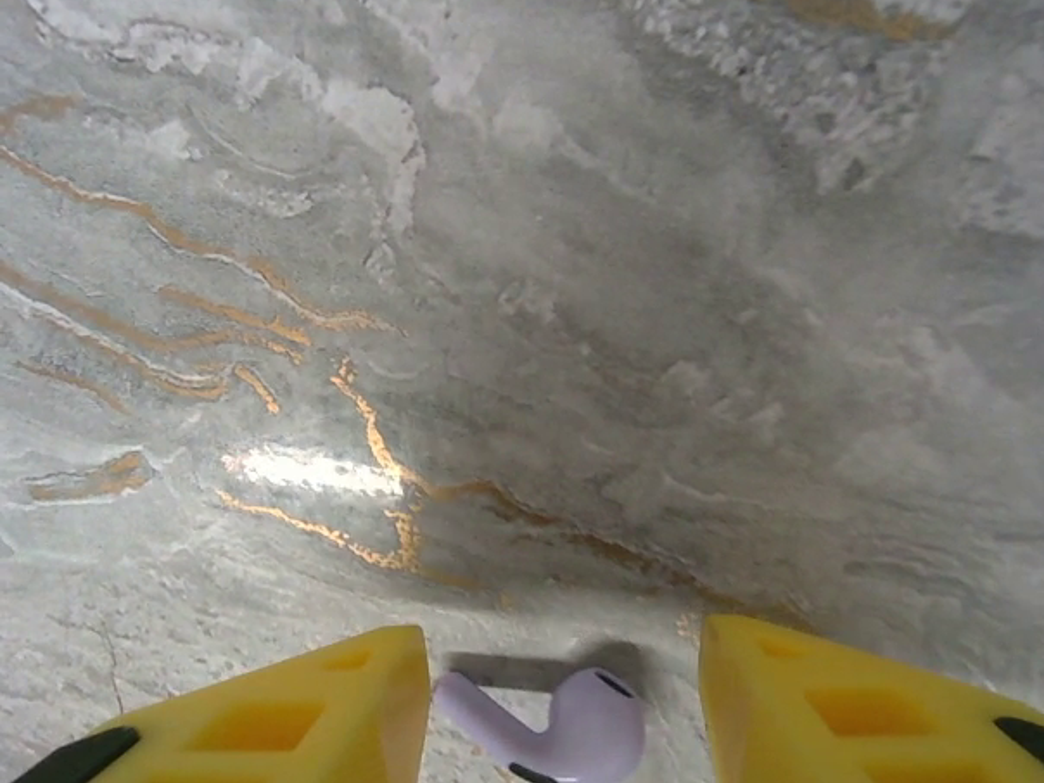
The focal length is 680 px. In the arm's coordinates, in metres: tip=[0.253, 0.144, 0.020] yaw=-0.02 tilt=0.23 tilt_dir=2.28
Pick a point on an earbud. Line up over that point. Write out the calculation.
Earbud: at (590, 749)
Going straight down, the gripper lands at: (571, 615)
Error right in the picture ≈ 0.004 m
Error up in the picture ≈ -0.016 m
Picture right, in the arm's axes = (cos(yaw), sin(yaw)) = (cos(-0.02), sin(-0.02)) = (1.000, -0.020)
Picture up, in the arm's axes = (-sin(yaw), cos(yaw)) = (0.020, 1.000)
Move = error right × picture right + error up × picture up = 0.004 × (1.000, -0.020) + (-0.016) × (0.020, 1.000) = (0.004, -0.016) m
New position = tip + move = (0.253, 0.144) + (0.004, -0.016) = (0.257, 0.128) m
Distance to move = √(0.004² + (-0.016)²) = 0.016 m
Lined up before the move (within 0.02 m)? 0.016 < 0.02, so yes
